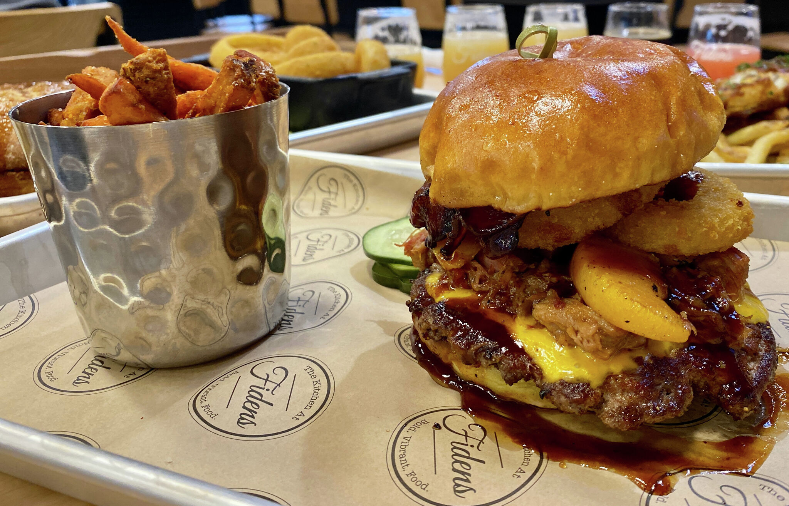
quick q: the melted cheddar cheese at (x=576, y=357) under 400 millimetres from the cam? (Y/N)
Y

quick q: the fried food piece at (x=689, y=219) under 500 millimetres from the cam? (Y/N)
Y

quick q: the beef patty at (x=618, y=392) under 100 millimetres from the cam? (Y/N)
N

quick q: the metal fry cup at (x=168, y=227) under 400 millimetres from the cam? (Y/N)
Y

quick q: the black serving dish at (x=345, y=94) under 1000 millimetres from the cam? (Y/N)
Y

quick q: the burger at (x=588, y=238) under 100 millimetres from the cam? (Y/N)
N

